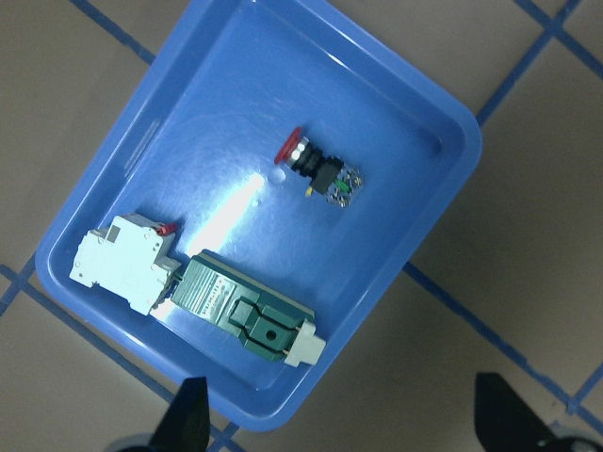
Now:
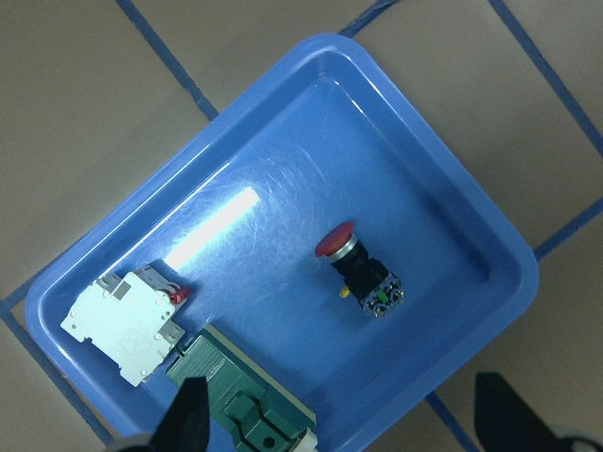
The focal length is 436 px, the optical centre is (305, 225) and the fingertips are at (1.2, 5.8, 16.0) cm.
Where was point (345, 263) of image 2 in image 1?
[301, 163]
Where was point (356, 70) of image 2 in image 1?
out of view
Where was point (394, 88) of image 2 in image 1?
out of view
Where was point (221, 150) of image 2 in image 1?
[169, 90]
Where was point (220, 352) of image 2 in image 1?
[214, 271]
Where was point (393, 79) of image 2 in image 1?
out of view
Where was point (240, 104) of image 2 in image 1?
[172, 43]
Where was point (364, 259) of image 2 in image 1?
[318, 156]
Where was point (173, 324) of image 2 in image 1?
[169, 258]
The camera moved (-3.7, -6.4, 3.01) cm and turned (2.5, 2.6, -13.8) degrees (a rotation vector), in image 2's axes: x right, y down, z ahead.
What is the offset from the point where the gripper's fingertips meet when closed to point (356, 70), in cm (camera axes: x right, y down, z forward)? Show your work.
In image 1: out of view, so can't triangulate
Estimated depth ≈ 30.2 cm
Right of the camera = (x - centre x) * depth / focal length = (356 - 305) * 30.2 / 436 = 3.5 cm
Down from the camera = (y - centre y) * depth / focal length = (70 - 225) * 30.2 / 436 = -10.7 cm
Offset = (right, down, depth) - fingertips = (3.5, -10.7, 30.2) - (1.2, 5.8, 16.0) = (2.3, -16.5, 14.2) cm
Between the fingers? no
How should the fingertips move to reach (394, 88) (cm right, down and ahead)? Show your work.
In image 1: out of view, so can't triangulate
Estimated depth ≈ 30.4 cm
Right of the camera = (x - centre x) * depth / focal length = (394 - 305) * 30.4 / 436 = 6.2 cm
Down from the camera = (y - centre y) * depth / focal length = (88 - 225) * 30.4 / 436 = -9.6 cm
Offset = (right, down, depth) - fingertips = (6.2, -9.6, 30.4) - (1.2, 5.8, 16.0) = (5.0, -15.4, 14.4) cm
Between the fingers? no
